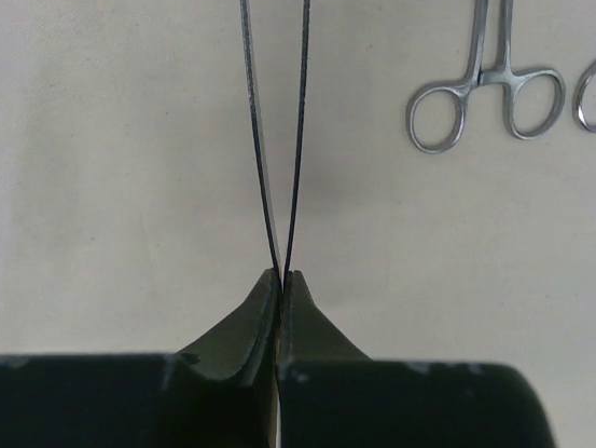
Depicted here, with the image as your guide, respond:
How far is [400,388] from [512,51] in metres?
0.15

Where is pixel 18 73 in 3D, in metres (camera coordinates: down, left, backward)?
(-0.050, 0.094, -0.143)

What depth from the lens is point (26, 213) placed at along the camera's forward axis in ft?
0.55

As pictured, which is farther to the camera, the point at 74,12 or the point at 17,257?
the point at 17,257

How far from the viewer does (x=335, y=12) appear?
5.39 inches

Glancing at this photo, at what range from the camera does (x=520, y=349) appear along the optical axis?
21.6cm

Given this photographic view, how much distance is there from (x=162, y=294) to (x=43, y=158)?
0.240ft

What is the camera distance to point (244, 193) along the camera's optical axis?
16.7cm

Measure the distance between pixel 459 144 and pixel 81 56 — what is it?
0.14 m

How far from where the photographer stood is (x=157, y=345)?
0.21 meters

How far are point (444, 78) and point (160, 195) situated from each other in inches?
4.50

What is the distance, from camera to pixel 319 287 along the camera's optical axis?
191mm

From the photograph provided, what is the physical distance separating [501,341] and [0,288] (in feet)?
0.78

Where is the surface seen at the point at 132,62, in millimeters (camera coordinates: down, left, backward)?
(-54, 55, -142)

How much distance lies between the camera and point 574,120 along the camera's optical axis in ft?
0.52

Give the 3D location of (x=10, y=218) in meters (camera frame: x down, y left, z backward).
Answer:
(-0.002, 0.115, -0.169)

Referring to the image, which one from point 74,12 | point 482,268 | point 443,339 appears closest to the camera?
point 74,12

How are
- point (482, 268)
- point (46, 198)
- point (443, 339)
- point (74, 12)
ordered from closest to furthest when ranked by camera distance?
point (74, 12) < point (46, 198) < point (482, 268) < point (443, 339)

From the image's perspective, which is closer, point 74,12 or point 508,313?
point 74,12

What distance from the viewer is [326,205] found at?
0.17m

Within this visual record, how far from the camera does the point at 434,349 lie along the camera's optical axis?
0.21 metres

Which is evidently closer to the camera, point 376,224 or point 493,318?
point 376,224

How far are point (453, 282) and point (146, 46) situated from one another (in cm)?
15.7
